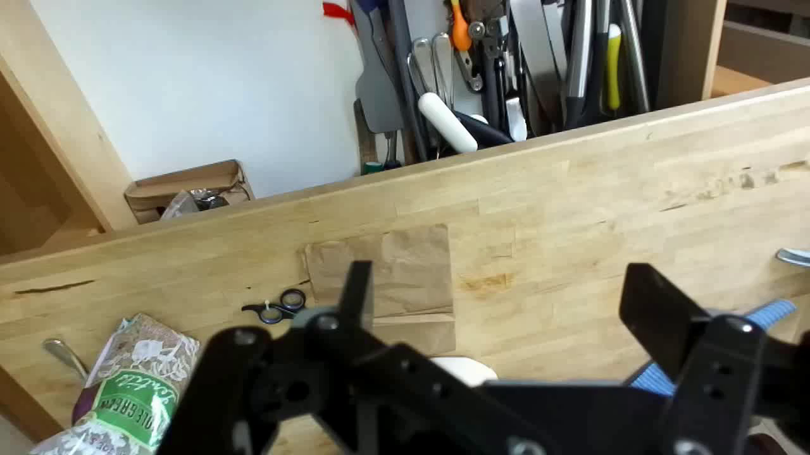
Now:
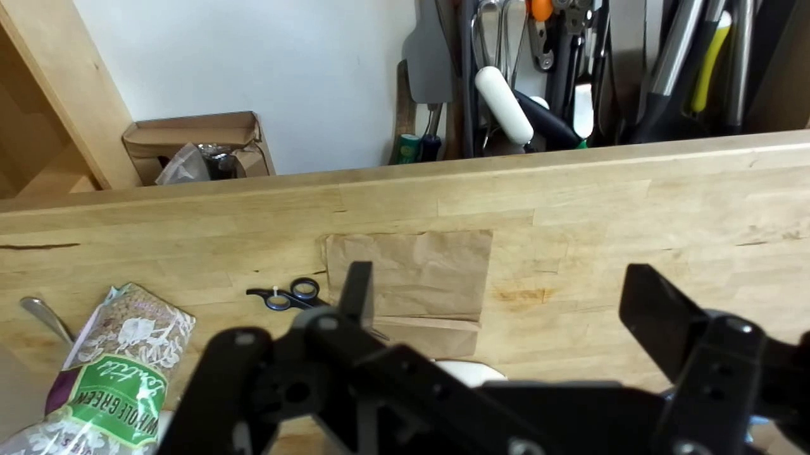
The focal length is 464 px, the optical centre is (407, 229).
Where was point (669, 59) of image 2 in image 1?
[576, 67]
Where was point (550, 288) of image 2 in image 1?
[509, 272]
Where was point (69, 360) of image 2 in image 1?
[91, 379]
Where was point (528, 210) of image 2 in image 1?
[473, 200]
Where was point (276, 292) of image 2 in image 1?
[268, 306]
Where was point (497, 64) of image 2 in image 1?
[436, 91]
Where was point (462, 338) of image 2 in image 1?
[441, 332]
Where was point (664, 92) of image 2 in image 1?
[579, 95]
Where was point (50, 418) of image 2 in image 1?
[77, 423]
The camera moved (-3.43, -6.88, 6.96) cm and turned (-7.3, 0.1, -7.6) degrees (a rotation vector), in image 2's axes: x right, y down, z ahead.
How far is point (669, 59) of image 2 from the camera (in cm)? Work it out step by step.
Same point in image 1: (576, 67)
Lens distortion: small
Without the rotation = (576, 67) rotated by (7.3, -0.1, 7.6) degrees = (609, 23)
Shift in x = 609 - 669 = -60 px
Pixels from centre = 609 - 407 = 202 px
Depth = (focal length * move right - pixels from centre * move ahead) / shift = (464 * (-3.43) - 202 * 6.96) / (-60) = (-1591.52 - 1405.92) / (-60) = -2997.44 / (-60) = 50.0 cm
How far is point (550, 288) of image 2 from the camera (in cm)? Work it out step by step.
Same point in image 1: (509, 272)
Lens distortion: small
Without the rotation = (509, 272) rotated by (7.3, -0.1, 7.6) degrees = (505, 226)
Shift in y = 226 - 288 = -62 px
Pixels from centre = 226 - 229 = -3 px
Depth = (focal length * move down - pixels from centre * move ahead) / shift = (464 * (-6.88) - (-3) * 6.96) / (-62) = (-3192.32 - (-20.88)) / (-62) = -3171.44 / (-62) = 51.2 cm
